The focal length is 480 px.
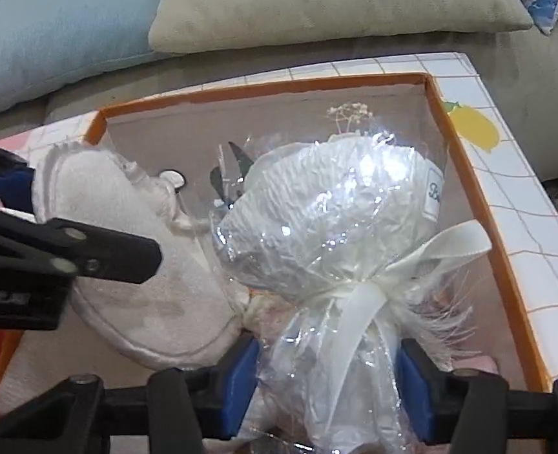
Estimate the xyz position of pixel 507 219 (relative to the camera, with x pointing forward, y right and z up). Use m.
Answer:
(0.343, 0.175, 0.006)

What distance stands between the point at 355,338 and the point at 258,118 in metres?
0.20

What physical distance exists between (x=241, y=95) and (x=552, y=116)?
0.52m

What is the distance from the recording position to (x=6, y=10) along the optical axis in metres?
0.55

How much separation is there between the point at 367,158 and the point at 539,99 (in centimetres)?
57.8

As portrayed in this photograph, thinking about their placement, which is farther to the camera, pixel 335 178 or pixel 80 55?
pixel 80 55

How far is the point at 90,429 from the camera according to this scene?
7.0 cm

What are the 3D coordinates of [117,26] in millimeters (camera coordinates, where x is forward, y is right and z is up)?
(510, -194, 233)

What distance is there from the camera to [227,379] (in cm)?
9.6

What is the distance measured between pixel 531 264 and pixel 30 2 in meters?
0.66

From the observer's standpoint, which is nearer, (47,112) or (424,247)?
(424,247)

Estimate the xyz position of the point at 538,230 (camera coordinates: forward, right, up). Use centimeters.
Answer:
(33.3, 19.9, -0.2)

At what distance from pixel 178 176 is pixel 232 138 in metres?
0.05

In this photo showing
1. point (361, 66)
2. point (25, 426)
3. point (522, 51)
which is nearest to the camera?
point (25, 426)

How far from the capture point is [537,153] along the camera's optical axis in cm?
63.9

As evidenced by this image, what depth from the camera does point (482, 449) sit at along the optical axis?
0.201ft

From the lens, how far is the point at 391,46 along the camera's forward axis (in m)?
0.52

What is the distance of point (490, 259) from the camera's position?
0.621 ft

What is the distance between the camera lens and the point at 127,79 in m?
0.55

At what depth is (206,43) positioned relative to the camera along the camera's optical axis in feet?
1.62

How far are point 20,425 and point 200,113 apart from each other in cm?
23.8

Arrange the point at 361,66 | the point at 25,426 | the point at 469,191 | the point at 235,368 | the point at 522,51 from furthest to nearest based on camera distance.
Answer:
1. the point at 522,51
2. the point at 361,66
3. the point at 469,191
4. the point at 235,368
5. the point at 25,426

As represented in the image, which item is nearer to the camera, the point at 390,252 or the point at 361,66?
the point at 390,252
